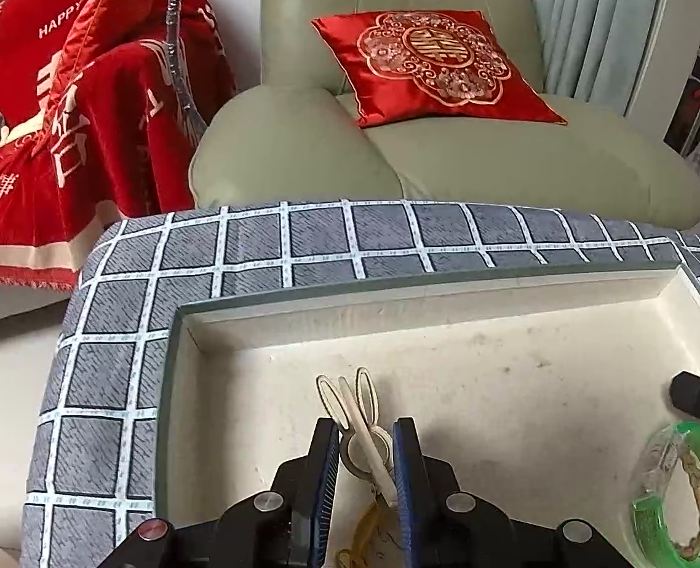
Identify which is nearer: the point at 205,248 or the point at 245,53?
the point at 205,248

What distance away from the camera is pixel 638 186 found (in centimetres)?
51.1

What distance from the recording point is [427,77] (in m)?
0.599

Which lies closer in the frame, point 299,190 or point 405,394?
point 405,394

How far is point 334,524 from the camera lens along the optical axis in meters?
0.113

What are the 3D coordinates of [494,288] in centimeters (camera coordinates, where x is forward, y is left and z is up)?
(16.4, -6.6, -0.1)

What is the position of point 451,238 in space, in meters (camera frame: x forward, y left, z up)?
(0.229, -0.062, 0.029)

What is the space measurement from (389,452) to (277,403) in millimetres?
50

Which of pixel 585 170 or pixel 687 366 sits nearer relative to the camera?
pixel 687 366

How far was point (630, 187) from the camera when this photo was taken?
50.5 centimetres

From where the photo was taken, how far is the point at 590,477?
121 mm

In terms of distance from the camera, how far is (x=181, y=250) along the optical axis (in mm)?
213

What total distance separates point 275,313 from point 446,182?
371mm

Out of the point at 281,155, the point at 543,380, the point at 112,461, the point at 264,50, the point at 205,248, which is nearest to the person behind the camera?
the point at 112,461

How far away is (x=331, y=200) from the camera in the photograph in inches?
9.64

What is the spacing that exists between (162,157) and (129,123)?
0.084m

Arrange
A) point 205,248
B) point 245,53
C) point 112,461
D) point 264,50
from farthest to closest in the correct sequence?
1. point 245,53
2. point 264,50
3. point 205,248
4. point 112,461

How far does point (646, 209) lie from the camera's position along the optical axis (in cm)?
49.5

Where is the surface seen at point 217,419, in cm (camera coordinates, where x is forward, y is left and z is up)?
(14.0, 5.5, -5.4)

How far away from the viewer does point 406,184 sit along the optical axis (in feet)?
1.453

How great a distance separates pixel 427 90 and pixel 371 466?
0.633m

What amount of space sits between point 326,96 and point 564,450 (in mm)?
705

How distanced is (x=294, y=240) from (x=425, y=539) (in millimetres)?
183
